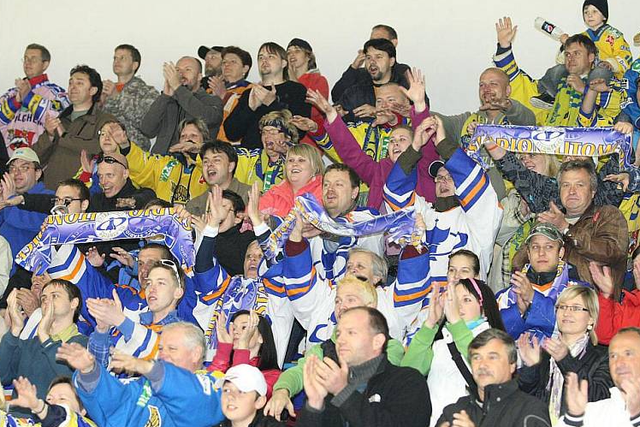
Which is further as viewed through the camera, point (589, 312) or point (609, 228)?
point (609, 228)

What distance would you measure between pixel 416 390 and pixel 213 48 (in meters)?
9.69

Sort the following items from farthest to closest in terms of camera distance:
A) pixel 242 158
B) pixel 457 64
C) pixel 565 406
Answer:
pixel 457 64, pixel 242 158, pixel 565 406

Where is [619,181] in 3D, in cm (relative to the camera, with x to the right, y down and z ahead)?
(170, -18, 1305)

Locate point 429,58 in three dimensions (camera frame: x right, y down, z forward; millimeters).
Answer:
(897, -1263, 18784)

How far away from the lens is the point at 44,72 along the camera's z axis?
21058 mm

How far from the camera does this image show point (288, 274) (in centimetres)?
1217

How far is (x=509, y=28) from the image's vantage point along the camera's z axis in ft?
54.2

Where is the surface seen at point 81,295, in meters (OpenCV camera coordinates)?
(-1.37, 0.47, 13.25)

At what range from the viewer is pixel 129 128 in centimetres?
1754

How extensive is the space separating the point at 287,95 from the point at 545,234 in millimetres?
4393

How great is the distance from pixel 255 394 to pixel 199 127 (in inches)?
252

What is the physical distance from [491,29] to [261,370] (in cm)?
749

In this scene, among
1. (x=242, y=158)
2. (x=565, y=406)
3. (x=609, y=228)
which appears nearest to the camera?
(x=565, y=406)

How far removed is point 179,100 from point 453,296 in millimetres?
6817

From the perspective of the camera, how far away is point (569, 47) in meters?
15.7

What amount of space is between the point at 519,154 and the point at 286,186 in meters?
1.49

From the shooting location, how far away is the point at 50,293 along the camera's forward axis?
1249 centimetres

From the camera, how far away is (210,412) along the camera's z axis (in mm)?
10173

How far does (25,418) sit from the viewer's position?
11.0 meters

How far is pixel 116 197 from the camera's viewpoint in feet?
49.7

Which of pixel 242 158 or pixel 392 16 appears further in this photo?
pixel 392 16

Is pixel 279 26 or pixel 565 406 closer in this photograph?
pixel 565 406
